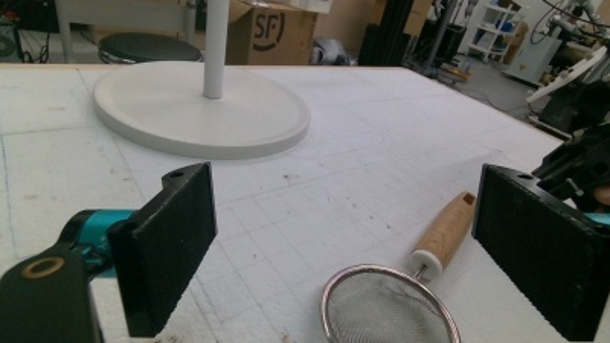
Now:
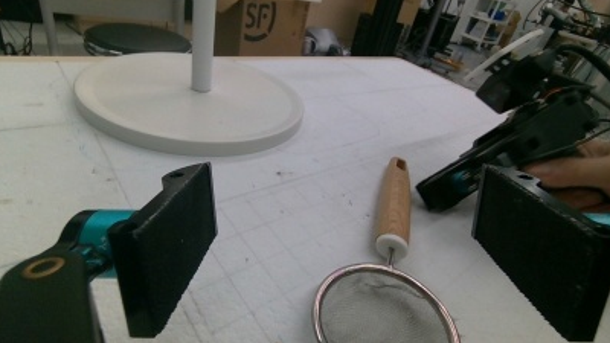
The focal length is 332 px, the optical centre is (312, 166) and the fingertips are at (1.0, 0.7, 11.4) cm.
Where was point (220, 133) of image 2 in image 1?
[231, 137]
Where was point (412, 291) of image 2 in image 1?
[415, 292]
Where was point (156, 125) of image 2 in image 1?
[170, 129]
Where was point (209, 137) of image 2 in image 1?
[220, 142]
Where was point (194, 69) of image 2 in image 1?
[206, 77]
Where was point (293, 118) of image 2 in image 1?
[300, 124]
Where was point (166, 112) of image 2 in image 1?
[180, 117]
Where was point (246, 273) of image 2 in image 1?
[253, 268]
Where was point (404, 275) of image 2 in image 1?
[408, 275]
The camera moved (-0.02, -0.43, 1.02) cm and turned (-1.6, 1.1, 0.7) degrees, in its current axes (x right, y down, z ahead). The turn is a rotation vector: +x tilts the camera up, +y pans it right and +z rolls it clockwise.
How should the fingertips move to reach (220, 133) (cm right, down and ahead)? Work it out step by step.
Same point in image 1: (231, 137)
Lens distortion: small
With the camera's turn undone = (231, 137) rotated by (1.6, -1.1, -0.7) degrees = (224, 129)
Disparity in x = 224 - 220 = 4 px, too small to triangulate
Depth ≈ 26.9 cm
Right of the camera = (x - centre x) · depth / focal length = (220 - 312) · 26.9 / 332 = -7.5 cm
Down from the camera = (y - centre y) · depth / focal length = (133 - 166) · 26.9 / 332 = -2.7 cm
Offset = (right, down, depth) - fingertips = (-7.5, -2.7, 26.9) - (1.0, 0.7, 11.4) = (-8.5, -3.4, 15.5) cm
Between the fingers? no
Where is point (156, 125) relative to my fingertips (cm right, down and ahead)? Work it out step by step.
Same point in image 1: (170, 129)
Lens distortion: small
With the camera's turn undone = (170, 129) rotated by (1.6, -1.1, -0.7) degrees = (161, 121)
Disparity in x = 161 - 156 = 5 px, too small to triangulate
Depth ≈ 25.5 cm
Right of the camera = (x - centre x) · depth / focal length = (156 - 312) · 25.5 / 332 = -12.0 cm
Down from the camera = (y - centre y) · depth / focal length = (125 - 166) · 25.5 / 332 = -3.1 cm
Offset = (right, down, depth) - fingertips = (-12.0, -3.1, 25.5) - (1.0, 0.7, 11.4) = (-13.0, -3.8, 14.1) cm
Between the fingers? no
